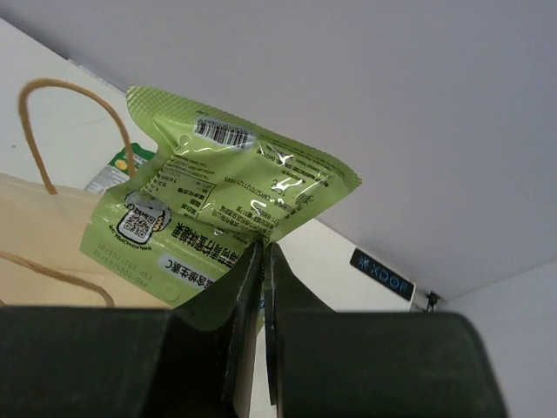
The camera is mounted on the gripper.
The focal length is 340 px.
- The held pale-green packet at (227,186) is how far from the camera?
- 128 millimeters
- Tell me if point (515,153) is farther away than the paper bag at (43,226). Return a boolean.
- True
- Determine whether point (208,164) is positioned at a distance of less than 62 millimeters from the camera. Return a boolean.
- False
